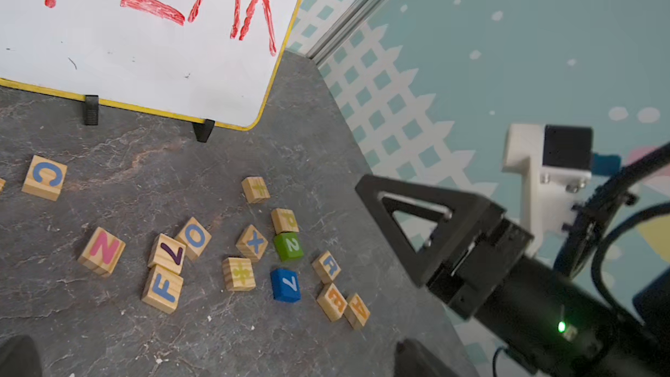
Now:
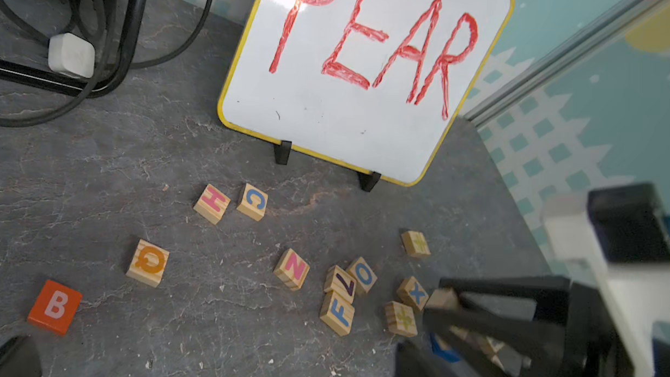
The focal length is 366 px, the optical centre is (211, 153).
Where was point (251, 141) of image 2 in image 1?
[47, 101]
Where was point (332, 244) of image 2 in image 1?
[160, 209]
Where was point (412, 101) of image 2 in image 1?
[236, 36]
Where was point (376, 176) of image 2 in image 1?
[209, 124]
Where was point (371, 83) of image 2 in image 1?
[186, 17]
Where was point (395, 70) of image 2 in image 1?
[211, 0]
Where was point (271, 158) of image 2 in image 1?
[77, 119]
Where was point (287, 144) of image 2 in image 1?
[93, 98]
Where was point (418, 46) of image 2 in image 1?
out of view
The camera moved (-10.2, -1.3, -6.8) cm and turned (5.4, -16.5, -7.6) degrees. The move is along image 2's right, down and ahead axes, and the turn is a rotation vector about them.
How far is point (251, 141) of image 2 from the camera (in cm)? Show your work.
In image 1: (47, 101)
Lens distortion: small
Corrected for the turn = (47, 101) rotated by (-5.4, 16.5, 7.6) degrees = (168, 126)
Disparity in x = 168 − 251 = -83 px
Pixels from centre = 168 − 211 = -43 px
Depth = (focal length × move right − pixels from centre × move ahead) / disparity = (366 × (-10.2) − (-43) × (-6.8)) / (-83) = (-3733.2 − 292.4) / (-83) = -4025.6 / (-83) = 48.5 cm
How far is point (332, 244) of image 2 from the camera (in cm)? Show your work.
In image 1: (160, 209)
Lens distortion: small
Corrected for the turn = (160, 209) rotated by (-5.4, 16.5, 7.6) degrees = (256, 245)
Disparity in x = 256 − 332 = -76 px
Pixels from centre = 256 − 211 = 45 px
Depth = (focal length × move right − pixels from centre × move ahead) / disparity = (366 × (-10.2) − 45 × (-6.8)) / (-76) = (-3733.2 − (-306)) / (-76) = -3427.2 / (-76) = 45.1 cm
